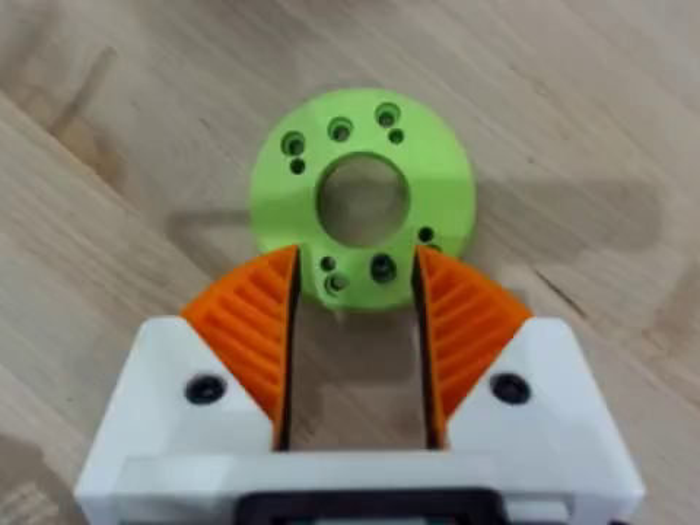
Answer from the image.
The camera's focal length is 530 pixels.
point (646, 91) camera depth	224 mm
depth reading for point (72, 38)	228 mm
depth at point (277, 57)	226 mm
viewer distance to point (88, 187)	230 mm
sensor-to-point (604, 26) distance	224 mm
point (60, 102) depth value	229 mm
